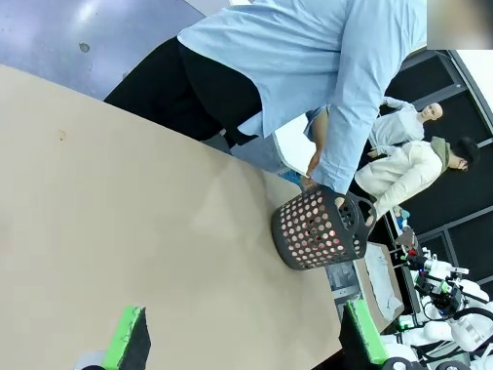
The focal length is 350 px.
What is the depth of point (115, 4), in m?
2.15
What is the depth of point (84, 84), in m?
1.72
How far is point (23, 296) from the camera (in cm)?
36.1
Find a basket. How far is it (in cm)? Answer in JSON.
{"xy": [316, 232], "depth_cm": 86.5}
